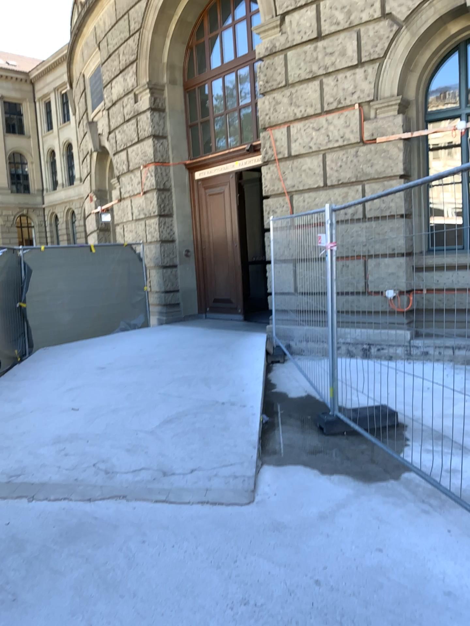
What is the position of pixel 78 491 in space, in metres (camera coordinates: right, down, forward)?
(-1.06, 1.22, 3.54)

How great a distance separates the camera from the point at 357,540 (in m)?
2.80

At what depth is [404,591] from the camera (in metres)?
2.35

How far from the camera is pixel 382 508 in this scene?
3.16m

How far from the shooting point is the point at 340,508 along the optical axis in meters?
3.18

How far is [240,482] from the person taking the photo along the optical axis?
11.7 ft

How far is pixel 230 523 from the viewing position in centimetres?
306

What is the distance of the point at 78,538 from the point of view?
2.94 metres

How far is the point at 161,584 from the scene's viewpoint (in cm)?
247

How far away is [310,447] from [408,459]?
0.75 m

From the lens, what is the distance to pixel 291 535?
2887 mm

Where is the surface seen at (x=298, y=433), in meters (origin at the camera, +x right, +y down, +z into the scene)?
(0.54, 1.05, 4.53)

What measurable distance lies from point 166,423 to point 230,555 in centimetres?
214

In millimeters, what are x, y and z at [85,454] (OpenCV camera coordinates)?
(-1181, 1131, 4125)

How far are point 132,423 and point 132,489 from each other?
1271mm
